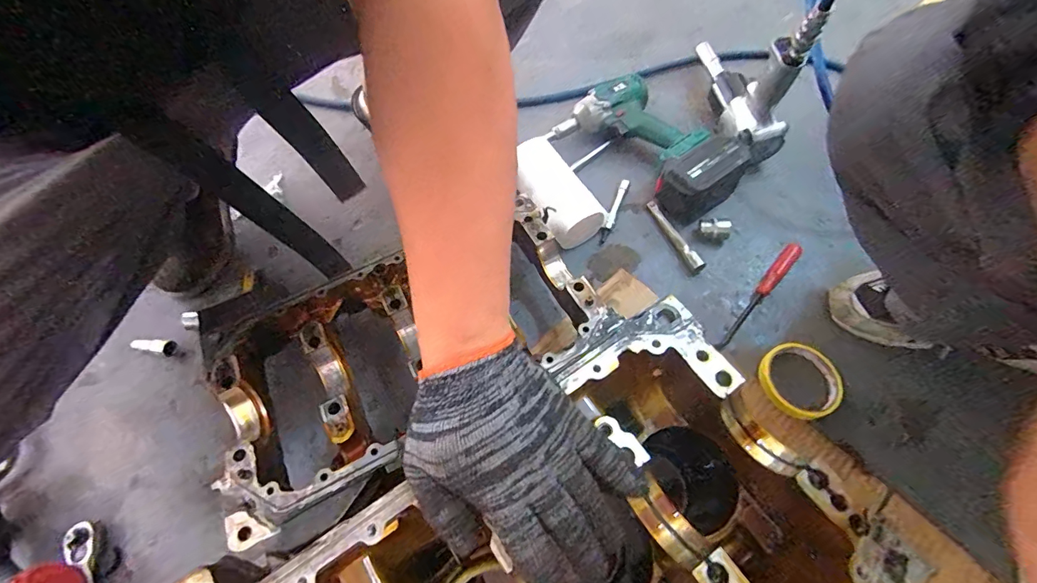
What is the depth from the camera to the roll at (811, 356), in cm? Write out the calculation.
Opposite edges: (758, 381), (843, 381)
Real size across the view ≈ 10.1 cm
Apparent size = 843 − 758 = 85 px
Focal length ≈ 450 px
Distance = focal length × real size / apparent size = 450 × 10.1 / 85 = 53.5 cm
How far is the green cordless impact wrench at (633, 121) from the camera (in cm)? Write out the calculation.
Opposite edges: (589, 89), (727, 174)
Real size across the view ≈ 24.1 cm
Apparent size = √((727 − 589)² + (174 − 89)²) = 162 px
Distance = focal length × real size / apparent size = 450 × 24.1 / 162 = 66.9 cm
